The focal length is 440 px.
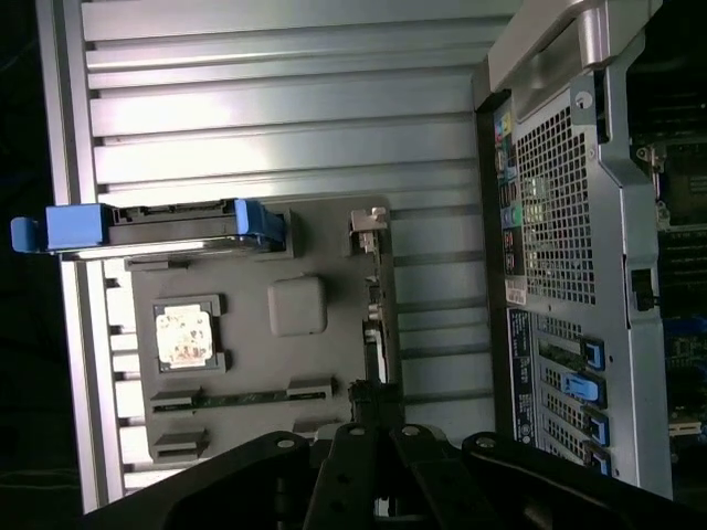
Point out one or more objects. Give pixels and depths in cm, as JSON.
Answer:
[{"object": "blue caddy", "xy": [167, 228], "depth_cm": 21.3}, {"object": "gpu", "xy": [377, 309], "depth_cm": 29.3}, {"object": "square processor chip", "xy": [185, 335], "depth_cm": 34.8}, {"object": "thin memory stick", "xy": [243, 398], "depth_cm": 35.0}]

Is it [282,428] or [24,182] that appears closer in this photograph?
[282,428]

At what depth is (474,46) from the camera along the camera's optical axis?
1.198 feet

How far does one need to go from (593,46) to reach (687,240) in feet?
0.758

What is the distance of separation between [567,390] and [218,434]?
273 mm

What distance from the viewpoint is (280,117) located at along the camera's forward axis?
36.6cm

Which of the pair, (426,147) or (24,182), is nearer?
(426,147)

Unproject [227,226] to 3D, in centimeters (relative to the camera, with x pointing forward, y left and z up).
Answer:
(21.4, 6.2, 2.1)

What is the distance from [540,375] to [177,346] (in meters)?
0.293

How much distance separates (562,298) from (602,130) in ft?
0.327

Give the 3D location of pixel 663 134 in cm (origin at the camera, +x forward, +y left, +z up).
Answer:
(35.2, -25.4, 11.2)

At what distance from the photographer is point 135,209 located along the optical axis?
0.699 feet

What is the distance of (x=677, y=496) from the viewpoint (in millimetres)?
330

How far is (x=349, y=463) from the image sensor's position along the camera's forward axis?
9.1 cm

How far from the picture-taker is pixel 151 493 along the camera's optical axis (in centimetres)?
8.1

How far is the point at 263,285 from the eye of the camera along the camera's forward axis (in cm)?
36.4

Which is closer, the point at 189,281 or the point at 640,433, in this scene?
the point at 640,433

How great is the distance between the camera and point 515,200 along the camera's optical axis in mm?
326
